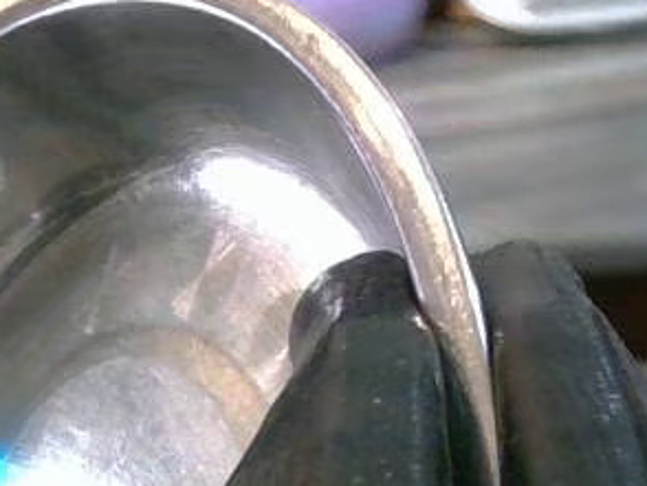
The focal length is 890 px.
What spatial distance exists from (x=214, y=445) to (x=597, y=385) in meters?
0.083

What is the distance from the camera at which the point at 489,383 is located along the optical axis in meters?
0.073

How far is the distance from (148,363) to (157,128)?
0.129 feet

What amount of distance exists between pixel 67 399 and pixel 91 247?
2.7 centimetres

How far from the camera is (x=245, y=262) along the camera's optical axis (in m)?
0.144

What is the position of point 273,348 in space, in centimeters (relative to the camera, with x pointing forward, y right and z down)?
(13.5, -0.7, 1.6)

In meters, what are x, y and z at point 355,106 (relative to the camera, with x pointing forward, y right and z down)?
(0.094, 0.004, -0.014)

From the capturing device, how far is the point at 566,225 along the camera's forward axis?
0.444 meters

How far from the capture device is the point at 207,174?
152 mm

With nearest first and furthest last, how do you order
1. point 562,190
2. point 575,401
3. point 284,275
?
point 575,401 → point 284,275 → point 562,190

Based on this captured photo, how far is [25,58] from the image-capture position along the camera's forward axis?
14.7 cm

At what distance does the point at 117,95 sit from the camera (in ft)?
0.489

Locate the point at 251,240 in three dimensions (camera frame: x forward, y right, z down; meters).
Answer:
(0.143, -0.011, 0.000)

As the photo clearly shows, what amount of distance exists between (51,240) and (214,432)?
5.5 centimetres

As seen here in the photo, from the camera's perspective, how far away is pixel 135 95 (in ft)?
0.483

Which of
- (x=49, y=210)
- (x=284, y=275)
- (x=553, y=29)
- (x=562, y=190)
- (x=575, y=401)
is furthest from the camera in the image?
(x=553, y=29)

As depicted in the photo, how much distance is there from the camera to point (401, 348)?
0.073 metres

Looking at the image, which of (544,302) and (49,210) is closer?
(544,302)

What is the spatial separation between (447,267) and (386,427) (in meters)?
0.019

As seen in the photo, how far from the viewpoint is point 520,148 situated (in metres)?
0.554

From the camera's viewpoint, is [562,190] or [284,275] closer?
[284,275]

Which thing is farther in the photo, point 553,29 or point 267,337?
point 553,29
